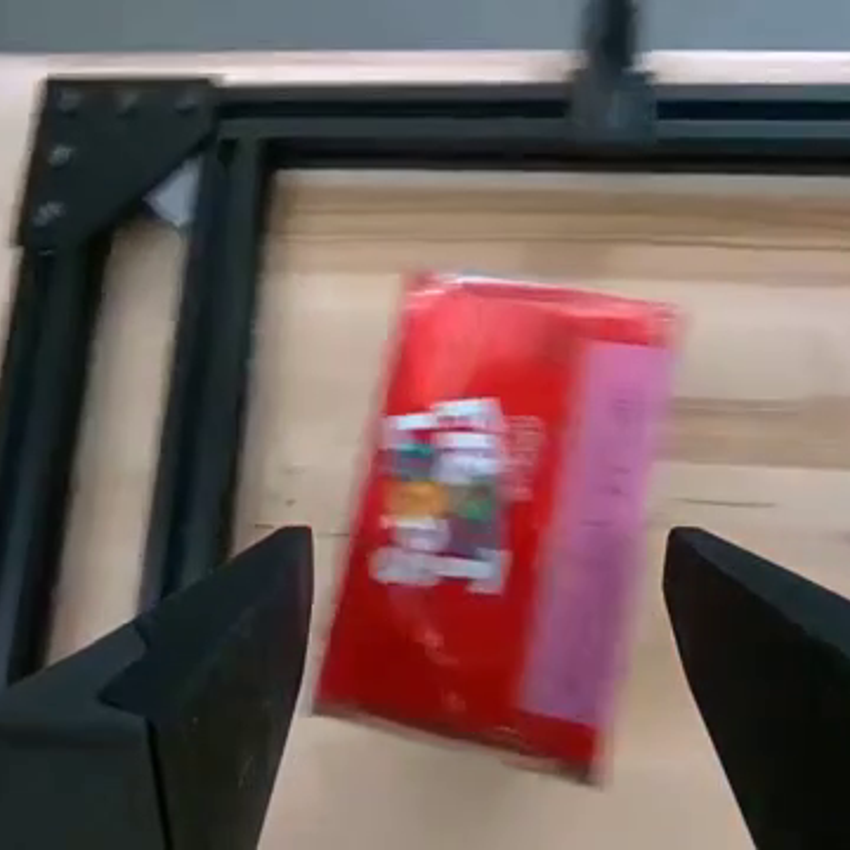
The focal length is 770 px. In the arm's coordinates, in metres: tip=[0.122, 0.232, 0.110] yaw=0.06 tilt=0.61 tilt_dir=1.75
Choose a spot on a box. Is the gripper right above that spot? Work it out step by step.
Box: at (501, 520)
Spot straight below the gripper: (501, 572)
Gap right in the image ~ 0.000 m
Gap up in the image ~ 0.008 m
Image right, in the arm's axes = (cos(yaw), sin(yaw)) = (cos(0.06), sin(0.06)) = (0.998, 0.060)
Image up, in the arm's axes = (-sin(yaw), cos(yaw)) = (-0.060, 0.998)
Move = gap right * image right + gap up * image up = 0.000 * (0.998, 0.060) + 0.008 * (-0.060, 0.998) = (0.000, 0.008) m
New position = tip + move = (0.122, 0.232) + (0.000, 0.008) = (0.122, 0.240) m
Length of the move = sqrt(0.000**2 + 0.008**2) = 0.008 m
Lined up (within 0.02 m)? 0.008 < 0.02, so yes
